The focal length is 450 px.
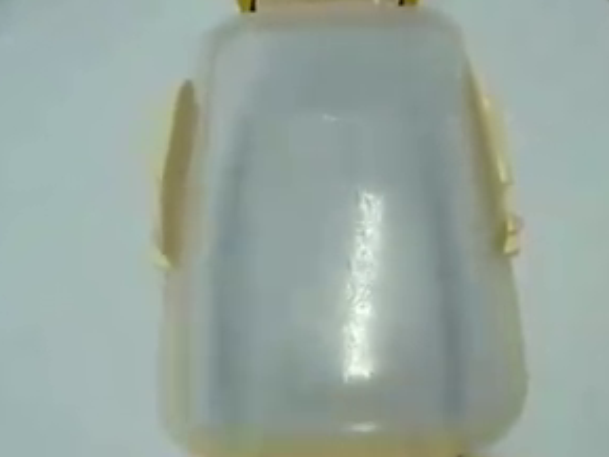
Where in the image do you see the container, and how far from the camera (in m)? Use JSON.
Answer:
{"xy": [342, 255], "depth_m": 0.193}

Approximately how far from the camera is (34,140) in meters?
0.268

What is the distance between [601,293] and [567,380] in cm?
4.9

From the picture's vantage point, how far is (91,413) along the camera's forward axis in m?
0.191

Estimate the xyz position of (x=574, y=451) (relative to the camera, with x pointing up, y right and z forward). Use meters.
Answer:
(-0.102, 0.122, 0.159)

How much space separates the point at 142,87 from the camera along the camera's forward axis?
0.271 metres

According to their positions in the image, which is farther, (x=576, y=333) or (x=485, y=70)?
(x=485, y=70)

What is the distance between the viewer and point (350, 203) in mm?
202

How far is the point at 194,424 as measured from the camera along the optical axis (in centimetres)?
18.3

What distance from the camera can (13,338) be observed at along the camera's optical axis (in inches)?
8.32

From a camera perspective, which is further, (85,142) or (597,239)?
(85,142)

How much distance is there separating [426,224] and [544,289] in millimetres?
68

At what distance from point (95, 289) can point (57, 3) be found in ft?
0.995

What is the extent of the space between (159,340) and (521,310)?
17.3cm

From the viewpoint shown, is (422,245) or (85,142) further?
(85,142)

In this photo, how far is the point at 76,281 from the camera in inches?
8.68

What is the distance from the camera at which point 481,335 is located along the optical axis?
0.181 meters

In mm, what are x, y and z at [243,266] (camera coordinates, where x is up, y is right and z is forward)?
(-17, -28, 200)
